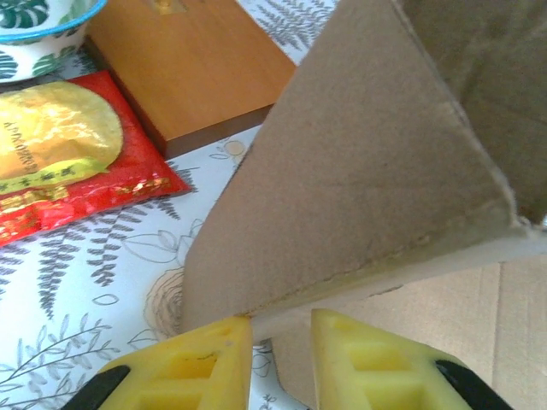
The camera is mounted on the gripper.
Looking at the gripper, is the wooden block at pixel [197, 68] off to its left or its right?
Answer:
left
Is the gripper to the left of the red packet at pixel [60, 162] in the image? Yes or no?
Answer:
no
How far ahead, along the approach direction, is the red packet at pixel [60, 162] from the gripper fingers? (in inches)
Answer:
2.8 in
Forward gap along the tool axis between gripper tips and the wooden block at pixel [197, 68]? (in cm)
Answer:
15.1 cm
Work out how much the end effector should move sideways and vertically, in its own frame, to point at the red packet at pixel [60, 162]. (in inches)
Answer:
left: 3.9 in, up: 1.0 in
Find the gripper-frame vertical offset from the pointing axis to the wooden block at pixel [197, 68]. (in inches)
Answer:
up: 2.3 in
